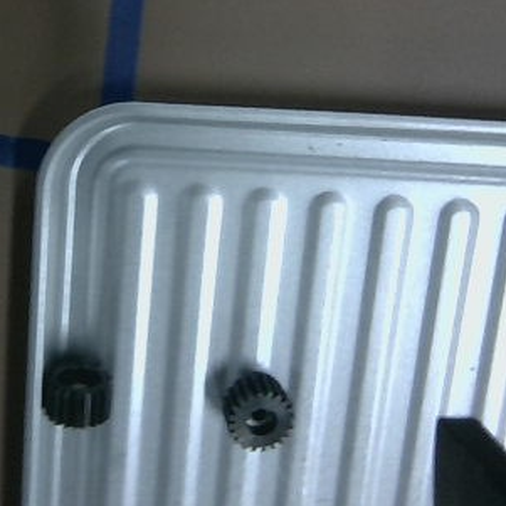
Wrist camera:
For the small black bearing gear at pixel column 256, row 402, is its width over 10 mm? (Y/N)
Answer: Y
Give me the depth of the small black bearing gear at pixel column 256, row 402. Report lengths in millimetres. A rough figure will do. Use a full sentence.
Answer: The small black bearing gear at pixel column 256, row 402 appears at a camera distance of 241 mm.
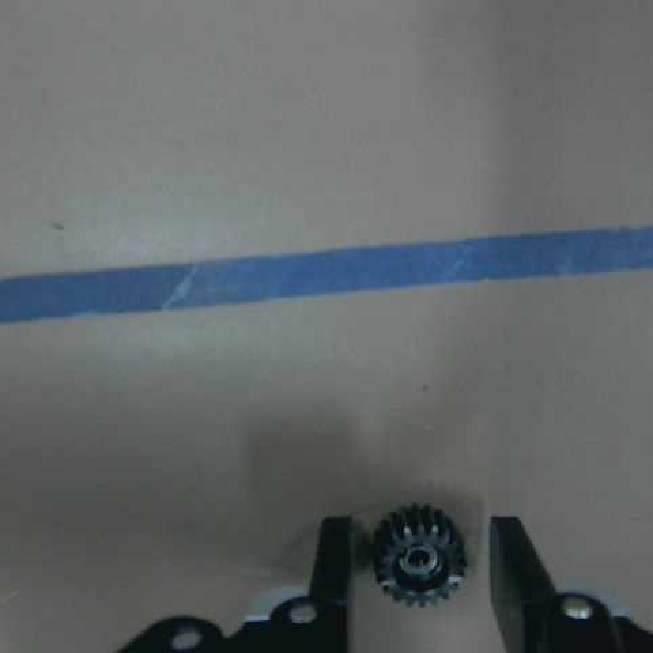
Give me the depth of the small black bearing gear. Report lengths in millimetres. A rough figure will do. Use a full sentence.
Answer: The small black bearing gear appears at a camera distance of 151 mm.
